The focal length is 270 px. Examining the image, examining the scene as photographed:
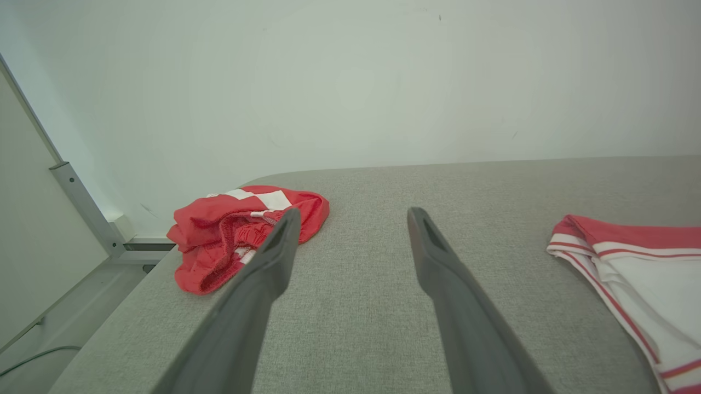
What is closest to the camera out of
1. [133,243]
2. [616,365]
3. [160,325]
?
[616,365]

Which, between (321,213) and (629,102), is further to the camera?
(629,102)

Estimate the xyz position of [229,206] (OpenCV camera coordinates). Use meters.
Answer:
(-0.148, -0.004, 0.326)

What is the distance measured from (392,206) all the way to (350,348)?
0.650 ft

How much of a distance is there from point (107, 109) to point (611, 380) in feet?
3.406

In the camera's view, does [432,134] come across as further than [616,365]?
Yes

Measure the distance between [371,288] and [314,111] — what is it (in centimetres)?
49.7

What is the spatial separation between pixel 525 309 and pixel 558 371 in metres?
0.049

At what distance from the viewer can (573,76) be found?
541 millimetres

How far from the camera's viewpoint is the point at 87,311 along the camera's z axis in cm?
74.3

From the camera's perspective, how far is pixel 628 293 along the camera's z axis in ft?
0.702

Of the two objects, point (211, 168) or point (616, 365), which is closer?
point (616, 365)

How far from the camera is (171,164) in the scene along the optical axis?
0.738m

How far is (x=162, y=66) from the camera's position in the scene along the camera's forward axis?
612 millimetres

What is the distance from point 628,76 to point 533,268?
0.605 metres

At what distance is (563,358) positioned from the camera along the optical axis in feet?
0.612

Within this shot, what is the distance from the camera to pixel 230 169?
0.725 metres

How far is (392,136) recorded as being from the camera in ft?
2.101

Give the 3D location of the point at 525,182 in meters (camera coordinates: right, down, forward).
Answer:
(0.255, -0.039, 0.383)

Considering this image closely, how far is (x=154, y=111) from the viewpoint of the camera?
0.667 metres

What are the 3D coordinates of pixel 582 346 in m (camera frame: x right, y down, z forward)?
(0.174, 0.103, 0.190)

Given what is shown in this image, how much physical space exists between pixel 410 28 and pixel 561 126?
406 mm

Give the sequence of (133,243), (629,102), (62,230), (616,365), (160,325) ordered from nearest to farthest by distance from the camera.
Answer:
(616,365) → (160,325) → (629,102) → (62,230) → (133,243)
